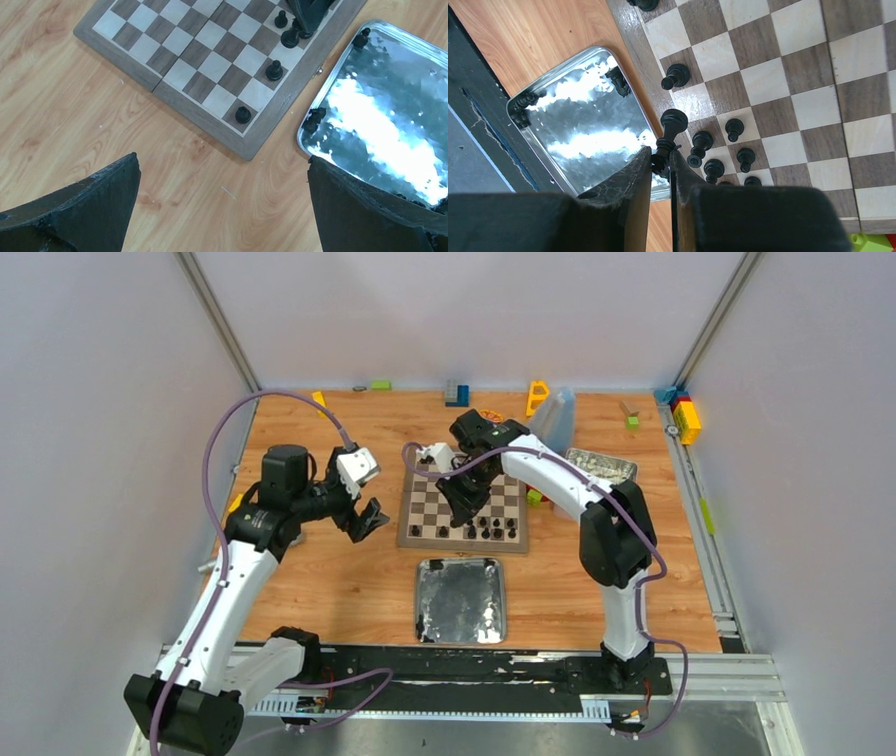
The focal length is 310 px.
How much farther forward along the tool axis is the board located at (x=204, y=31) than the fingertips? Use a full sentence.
The forward offset of the board located at (x=204, y=31) from the gripper's fingertips along the approach axis is 24.6 centimeters.

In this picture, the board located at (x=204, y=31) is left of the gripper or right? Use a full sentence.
Relative to my fingers, the board located at (x=204, y=31) is on my left.

